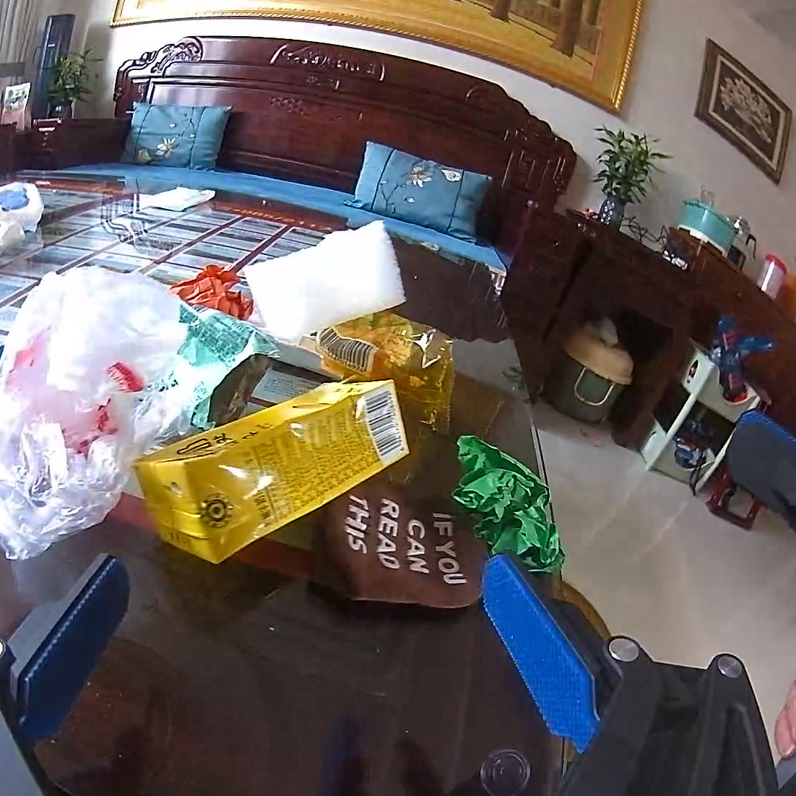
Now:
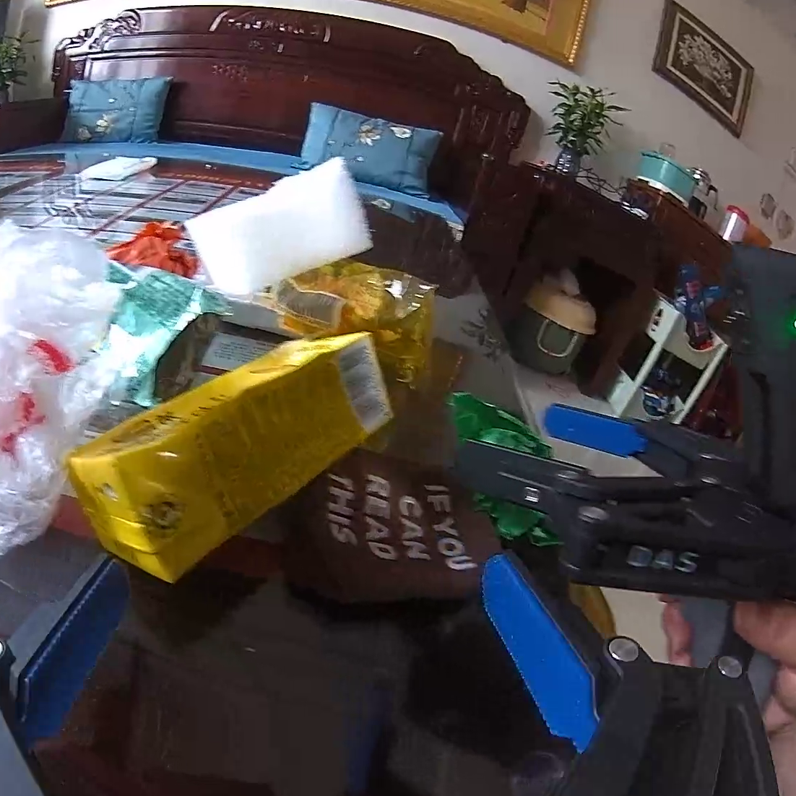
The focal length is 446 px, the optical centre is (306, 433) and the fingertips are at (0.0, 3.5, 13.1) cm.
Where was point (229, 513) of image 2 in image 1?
[267, 515]
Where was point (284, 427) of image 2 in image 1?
[316, 454]
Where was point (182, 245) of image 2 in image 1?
[238, 287]
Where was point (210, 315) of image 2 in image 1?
[262, 355]
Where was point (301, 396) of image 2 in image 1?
[332, 429]
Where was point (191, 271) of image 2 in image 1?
[246, 313]
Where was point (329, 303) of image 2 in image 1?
[363, 349]
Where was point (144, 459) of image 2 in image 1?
[209, 467]
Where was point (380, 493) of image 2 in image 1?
[391, 515]
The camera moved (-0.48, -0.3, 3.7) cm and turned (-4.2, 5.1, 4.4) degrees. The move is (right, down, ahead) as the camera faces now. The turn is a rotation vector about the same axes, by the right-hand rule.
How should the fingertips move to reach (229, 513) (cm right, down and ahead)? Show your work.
Same point in image 1: (267, 515)
Lens distortion: small
With the camera's turn undone = (267, 515) rotated by (4.2, -5.1, -4.4) degrees = (232, 487)
Shift in y = 487 - 513 = -26 px
Pixels from centre = 487 - 433 = 54 px
Depth = (focal length · move down - pixels from centre · move ahead) / shift = (446 · (-0.3) - 54 · 3.7) / (-26) = (-133.8 - 199.8) / (-26) = -333.6 / (-26) = 12.8 cm
Right of the camera = (x - centre x) · depth / focal length = (229 - 306) · 12.8 / 446 = -2.2 cm
Down from the camera = (y - centre y) · depth / focal length = (513 - 433) · 12.8 / 446 = 2.3 cm
From the fingertips = (right, down, depth) - fingertips = (-2.2, 2.3, 12.8) - (0.0, 3.5, 13.1) = (-2.2, -1.2, -0.3) cm
Is that point where the fingertips would close? maybe
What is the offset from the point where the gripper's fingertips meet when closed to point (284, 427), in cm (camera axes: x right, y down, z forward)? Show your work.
Same point in image 1: (316, 454)
Lens distortion: small
With the camera's turn undone = (316, 454) rotated by (4.2, -5.1, -4.4) degrees = (277, 422)
Shift in x = 277 - 284 = -7 px, too small to triangulate
Depth ≈ 14.8 cm
Right of the camera = (x - centre x) · depth / focal length = (284 - 306) · 14.8 / 446 = -0.7 cm
Down from the camera = (y - centre y) · depth / focal length = (427 - 433) · 14.8 / 446 = -0.2 cm
From the fingertips = (right, down, depth) - fingertips = (-0.7, -0.2, 14.8) - (0.0, 3.5, 13.1) = (-0.7, -3.7, 1.7) cm
Is that point where the fingertips would close? no
